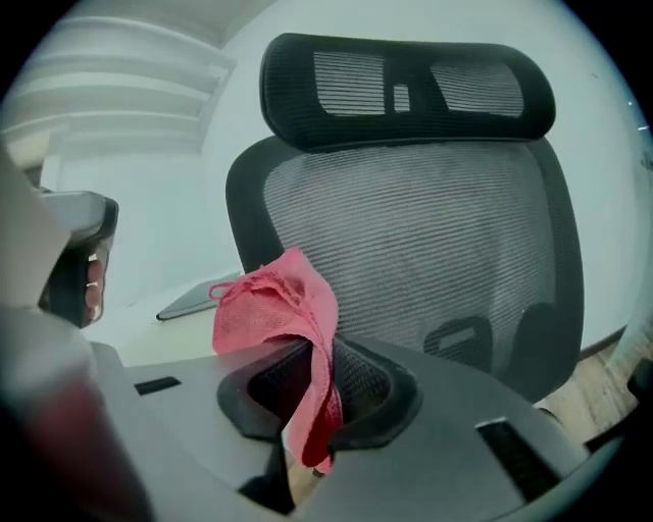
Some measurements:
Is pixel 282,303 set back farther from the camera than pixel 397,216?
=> No
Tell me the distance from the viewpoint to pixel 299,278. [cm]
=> 11.2
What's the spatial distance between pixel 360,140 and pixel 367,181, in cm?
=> 4.3
